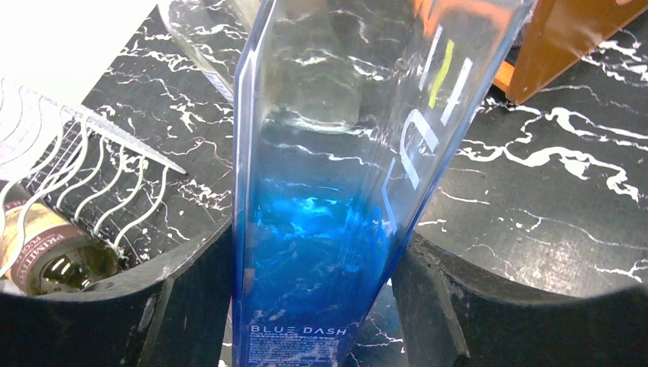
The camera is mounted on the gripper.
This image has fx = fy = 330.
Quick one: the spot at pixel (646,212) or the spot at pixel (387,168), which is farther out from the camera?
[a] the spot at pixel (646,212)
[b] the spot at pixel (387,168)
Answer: [a]
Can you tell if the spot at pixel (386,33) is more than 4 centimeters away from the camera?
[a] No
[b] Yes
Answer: [b]
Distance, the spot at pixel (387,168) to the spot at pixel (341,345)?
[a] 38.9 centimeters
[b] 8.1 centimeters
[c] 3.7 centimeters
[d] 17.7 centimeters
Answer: [b]
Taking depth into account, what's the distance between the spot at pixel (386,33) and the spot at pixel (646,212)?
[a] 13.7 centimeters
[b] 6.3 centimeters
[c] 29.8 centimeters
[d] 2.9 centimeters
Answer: [c]
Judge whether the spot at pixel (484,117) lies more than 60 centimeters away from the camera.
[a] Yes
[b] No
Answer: [b]
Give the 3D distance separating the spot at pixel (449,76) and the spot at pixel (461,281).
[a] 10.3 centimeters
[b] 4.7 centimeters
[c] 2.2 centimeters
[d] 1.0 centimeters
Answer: [b]
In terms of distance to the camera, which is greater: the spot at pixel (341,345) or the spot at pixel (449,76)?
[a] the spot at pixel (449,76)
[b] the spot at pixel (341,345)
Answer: [b]
